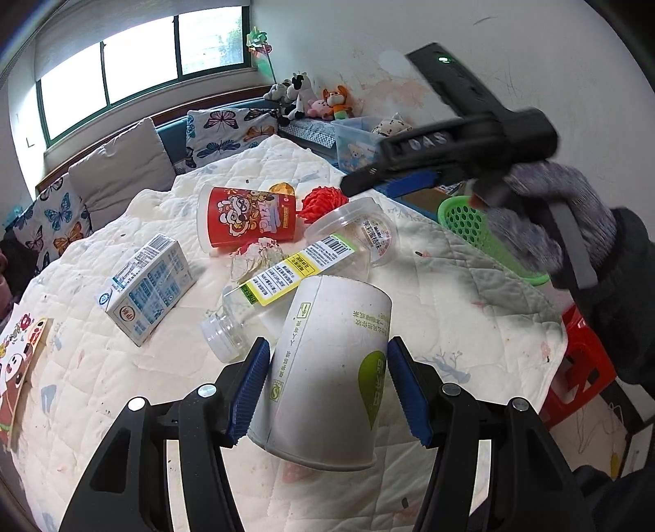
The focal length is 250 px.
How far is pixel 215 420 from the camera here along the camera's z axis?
0.211ft

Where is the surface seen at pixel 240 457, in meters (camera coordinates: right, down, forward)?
(-0.065, 0.137, 0.149)

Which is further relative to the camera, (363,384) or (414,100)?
(414,100)

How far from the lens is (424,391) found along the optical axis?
7.6cm

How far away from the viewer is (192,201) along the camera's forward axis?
0.403 m

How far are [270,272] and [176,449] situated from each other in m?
0.177

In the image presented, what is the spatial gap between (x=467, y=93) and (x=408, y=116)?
1.173 meters

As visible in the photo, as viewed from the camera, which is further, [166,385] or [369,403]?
[166,385]

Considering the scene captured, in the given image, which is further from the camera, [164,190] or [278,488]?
[164,190]

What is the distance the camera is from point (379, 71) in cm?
96.2

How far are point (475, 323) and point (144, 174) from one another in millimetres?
1554

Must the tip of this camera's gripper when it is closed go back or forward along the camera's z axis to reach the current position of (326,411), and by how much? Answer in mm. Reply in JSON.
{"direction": "back", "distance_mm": 43}

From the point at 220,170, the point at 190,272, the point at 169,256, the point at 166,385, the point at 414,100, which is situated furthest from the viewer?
the point at 414,100

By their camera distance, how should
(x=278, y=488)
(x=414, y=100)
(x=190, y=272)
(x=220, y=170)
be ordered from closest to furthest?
(x=278, y=488), (x=190, y=272), (x=220, y=170), (x=414, y=100)

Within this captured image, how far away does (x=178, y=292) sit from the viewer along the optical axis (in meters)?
0.246

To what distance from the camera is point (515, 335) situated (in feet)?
0.712

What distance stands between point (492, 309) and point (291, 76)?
73.34 inches

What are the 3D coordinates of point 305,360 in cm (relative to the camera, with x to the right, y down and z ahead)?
(-0.9, 3.3, 9.8)

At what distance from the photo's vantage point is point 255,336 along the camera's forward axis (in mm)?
226

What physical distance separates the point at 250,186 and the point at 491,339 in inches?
17.57

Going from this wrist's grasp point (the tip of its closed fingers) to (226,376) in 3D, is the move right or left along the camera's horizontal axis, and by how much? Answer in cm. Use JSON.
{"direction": "left", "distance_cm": 3.7}

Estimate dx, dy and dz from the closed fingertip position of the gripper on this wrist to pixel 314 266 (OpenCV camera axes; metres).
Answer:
(-0.010, -0.045, 0.081)

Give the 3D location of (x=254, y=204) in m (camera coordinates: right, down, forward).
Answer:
(-0.082, -0.085, 0.271)

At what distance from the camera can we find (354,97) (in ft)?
3.887

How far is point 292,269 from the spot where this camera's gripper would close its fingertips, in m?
0.094

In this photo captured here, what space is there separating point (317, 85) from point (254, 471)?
1852 mm

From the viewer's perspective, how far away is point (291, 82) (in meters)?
1.287
